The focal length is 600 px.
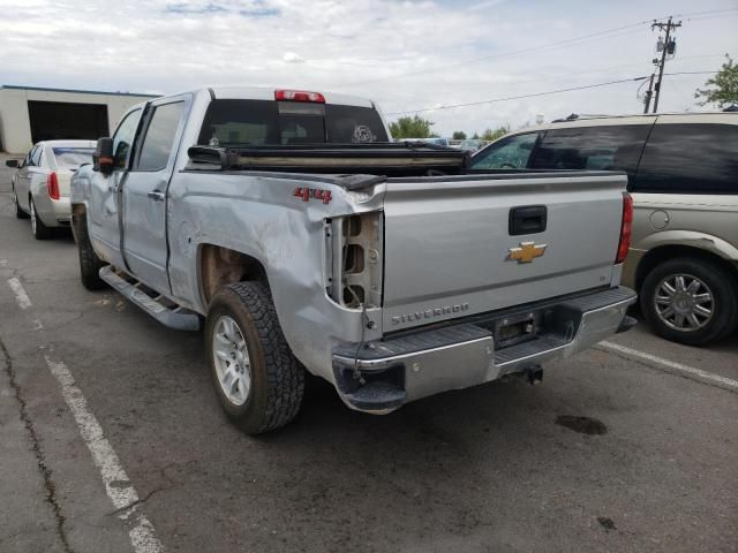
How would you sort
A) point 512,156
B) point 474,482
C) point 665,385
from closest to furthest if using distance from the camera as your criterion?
point 474,482, point 665,385, point 512,156

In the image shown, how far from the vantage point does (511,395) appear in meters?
4.07

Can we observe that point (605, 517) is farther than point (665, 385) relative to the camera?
No

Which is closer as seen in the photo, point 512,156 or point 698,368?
point 698,368

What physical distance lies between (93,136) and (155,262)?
158ft

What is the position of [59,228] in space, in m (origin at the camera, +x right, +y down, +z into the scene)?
(-5.05, -0.78, 9.71)

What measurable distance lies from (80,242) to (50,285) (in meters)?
0.87

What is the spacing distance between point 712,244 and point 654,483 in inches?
99.8

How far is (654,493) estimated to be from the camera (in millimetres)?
2938

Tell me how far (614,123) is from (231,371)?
4.20 meters

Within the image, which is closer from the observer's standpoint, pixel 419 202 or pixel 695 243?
pixel 419 202

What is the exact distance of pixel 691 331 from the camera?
16.5 ft

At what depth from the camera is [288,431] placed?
3.47m

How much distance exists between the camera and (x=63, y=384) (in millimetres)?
4121

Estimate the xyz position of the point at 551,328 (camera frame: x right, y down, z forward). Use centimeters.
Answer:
(102, 29, 333)

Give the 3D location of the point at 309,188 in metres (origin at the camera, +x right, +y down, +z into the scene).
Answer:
(-0.26, -0.39, 2.63)

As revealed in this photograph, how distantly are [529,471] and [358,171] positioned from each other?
2225 mm

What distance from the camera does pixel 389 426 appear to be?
360 cm

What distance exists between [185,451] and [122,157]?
2.90 meters

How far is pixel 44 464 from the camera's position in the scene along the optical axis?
10.2 ft

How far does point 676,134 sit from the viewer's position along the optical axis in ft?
16.7

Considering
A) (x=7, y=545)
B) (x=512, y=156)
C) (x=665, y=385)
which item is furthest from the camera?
(x=512, y=156)

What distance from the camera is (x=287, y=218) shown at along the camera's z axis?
276 cm
